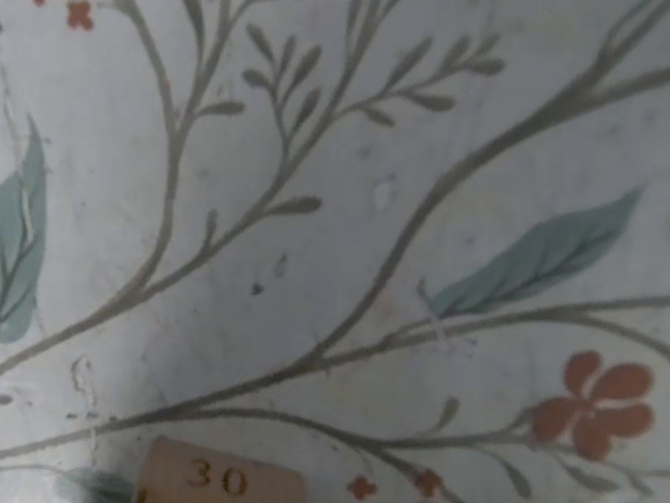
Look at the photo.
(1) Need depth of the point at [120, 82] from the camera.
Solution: Maybe 0.084 m.
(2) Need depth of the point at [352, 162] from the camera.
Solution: Maybe 0.089 m.
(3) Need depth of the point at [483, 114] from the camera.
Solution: Maybe 0.089 m.
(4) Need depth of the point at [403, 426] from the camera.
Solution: Maybe 0.095 m.
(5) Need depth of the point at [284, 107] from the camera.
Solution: Maybe 0.087 m.
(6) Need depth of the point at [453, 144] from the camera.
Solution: Maybe 0.089 m.
